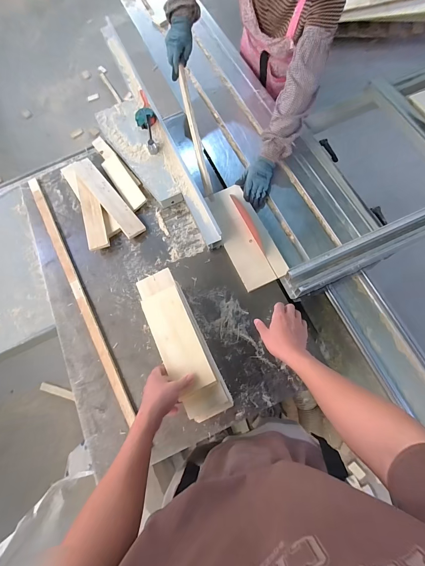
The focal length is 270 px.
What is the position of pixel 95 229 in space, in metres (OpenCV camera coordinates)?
(-0.350, -0.160, 0.803)

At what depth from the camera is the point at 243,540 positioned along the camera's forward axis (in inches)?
11.03

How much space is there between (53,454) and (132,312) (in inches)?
35.24

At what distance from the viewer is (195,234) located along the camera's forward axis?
83.1cm

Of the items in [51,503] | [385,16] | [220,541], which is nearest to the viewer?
[220,541]

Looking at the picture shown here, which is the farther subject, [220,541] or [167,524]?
[167,524]

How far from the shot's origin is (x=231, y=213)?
2.693ft

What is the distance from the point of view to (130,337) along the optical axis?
729 mm

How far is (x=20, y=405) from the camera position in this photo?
1.145m

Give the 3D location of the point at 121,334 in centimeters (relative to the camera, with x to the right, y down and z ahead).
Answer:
(-24.9, 14.1, 73.3)

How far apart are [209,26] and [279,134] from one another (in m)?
0.625

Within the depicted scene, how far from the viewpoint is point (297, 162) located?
0.886m

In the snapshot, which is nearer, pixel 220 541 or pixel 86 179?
pixel 220 541

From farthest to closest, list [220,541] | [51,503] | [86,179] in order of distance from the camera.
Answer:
[86,179] → [51,503] → [220,541]

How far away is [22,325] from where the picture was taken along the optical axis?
28.66 inches

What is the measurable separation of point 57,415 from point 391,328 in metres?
1.375

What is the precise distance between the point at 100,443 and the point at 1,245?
2.066ft

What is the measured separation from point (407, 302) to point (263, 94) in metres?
1.494

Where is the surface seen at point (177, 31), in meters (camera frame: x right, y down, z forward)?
(-0.104, -0.738, 0.789)

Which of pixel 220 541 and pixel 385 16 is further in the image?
pixel 385 16

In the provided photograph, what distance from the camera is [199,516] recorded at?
1.066ft

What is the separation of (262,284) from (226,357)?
223 millimetres

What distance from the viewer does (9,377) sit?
3.746 ft
